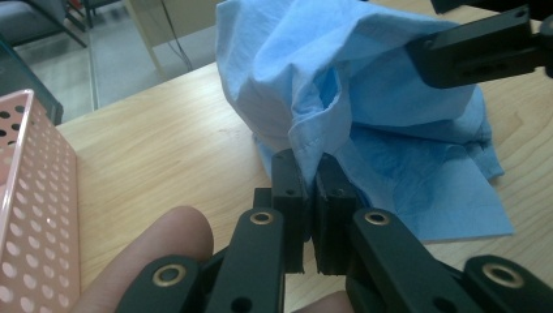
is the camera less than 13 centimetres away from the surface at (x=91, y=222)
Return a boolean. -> false
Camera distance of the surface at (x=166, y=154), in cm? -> 30.9 centimetres
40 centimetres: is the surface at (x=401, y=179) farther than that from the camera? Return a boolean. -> false
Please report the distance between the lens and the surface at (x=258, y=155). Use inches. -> 11.2 inches
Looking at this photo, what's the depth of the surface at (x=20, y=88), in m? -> 1.272 metres
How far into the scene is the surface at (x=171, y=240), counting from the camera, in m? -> 0.072 metres
